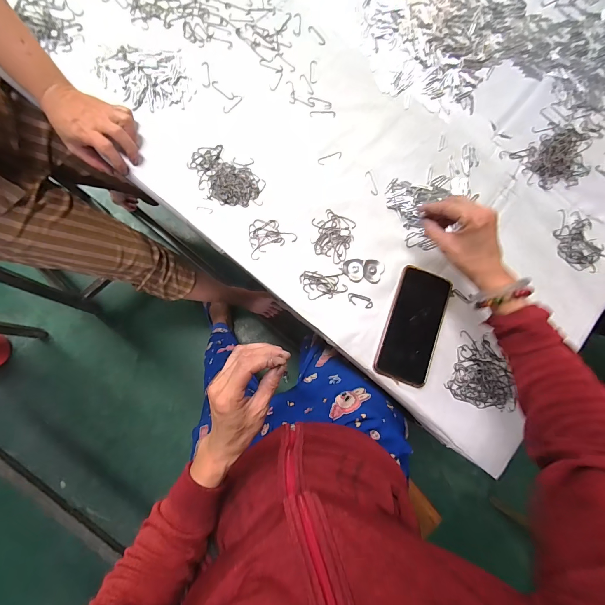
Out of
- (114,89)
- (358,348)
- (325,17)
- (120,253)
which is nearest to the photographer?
(358,348)

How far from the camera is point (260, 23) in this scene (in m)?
0.531

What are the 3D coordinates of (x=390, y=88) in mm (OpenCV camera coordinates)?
(149, -360, 531)

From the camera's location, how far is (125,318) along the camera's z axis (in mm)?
1154

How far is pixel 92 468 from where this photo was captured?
1041 mm

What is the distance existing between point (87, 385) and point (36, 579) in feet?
2.337

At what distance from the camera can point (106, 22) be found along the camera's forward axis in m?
0.510

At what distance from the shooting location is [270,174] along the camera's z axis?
0.486m

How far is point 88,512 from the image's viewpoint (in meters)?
1.011

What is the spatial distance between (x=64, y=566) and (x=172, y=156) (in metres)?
1.537

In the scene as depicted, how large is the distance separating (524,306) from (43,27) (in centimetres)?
80.2

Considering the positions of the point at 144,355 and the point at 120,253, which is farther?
the point at 144,355

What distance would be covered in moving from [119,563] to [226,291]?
779 mm

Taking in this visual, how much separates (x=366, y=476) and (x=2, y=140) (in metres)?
0.758

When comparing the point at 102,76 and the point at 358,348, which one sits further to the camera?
the point at 102,76

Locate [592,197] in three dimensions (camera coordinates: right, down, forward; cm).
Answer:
(48.3, -17.3, 51.5)

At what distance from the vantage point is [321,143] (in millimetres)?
502

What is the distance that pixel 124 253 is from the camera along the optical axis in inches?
26.74

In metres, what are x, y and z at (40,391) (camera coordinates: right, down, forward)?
(-0.929, 0.319, 1.092)

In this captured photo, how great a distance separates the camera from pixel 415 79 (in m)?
0.537

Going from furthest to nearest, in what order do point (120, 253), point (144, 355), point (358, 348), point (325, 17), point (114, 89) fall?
point (144, 355), point (120, 253), point (325, 17), point (114, 89), point (358, 348)

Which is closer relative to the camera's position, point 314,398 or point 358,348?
point 358,348

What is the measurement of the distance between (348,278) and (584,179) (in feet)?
1.471
